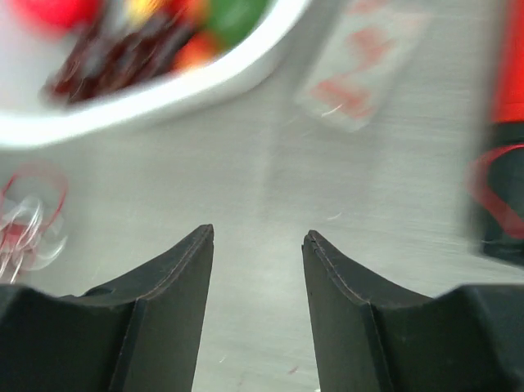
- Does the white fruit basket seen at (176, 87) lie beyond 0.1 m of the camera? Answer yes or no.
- yes
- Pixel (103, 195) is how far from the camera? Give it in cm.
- Its depth is about 36 cm.
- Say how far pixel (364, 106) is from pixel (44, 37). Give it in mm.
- Just about 310 mm.
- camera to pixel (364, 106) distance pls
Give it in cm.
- Close to 29 cm.
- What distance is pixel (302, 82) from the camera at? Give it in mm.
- Maybe 296 mm.
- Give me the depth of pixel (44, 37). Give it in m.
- Roughly 0.30 m.
